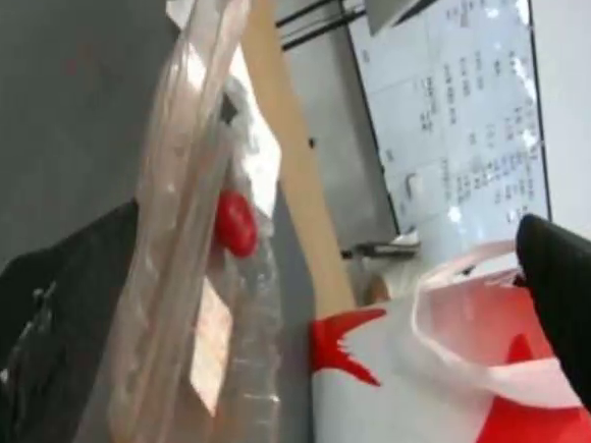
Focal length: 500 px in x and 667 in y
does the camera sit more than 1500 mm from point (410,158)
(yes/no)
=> Yes
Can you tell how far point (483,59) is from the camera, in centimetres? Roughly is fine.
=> Depth: 295 cm.
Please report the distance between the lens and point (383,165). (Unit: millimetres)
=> 3338 mm, roughly.
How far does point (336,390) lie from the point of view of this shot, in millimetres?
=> I'd say 441 mm.
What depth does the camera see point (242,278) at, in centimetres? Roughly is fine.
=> The depth is 32 cm.
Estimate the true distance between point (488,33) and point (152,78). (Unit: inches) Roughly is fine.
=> My estimate is 116 in.
